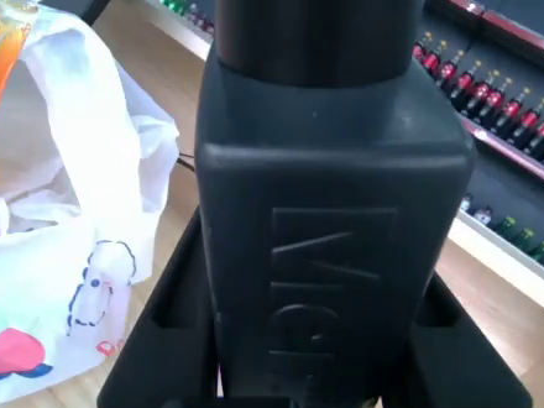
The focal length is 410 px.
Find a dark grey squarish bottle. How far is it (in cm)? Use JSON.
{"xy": [335, 153], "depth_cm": 4.8}
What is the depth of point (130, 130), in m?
0.29
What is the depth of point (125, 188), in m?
0.28
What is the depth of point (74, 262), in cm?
22.3
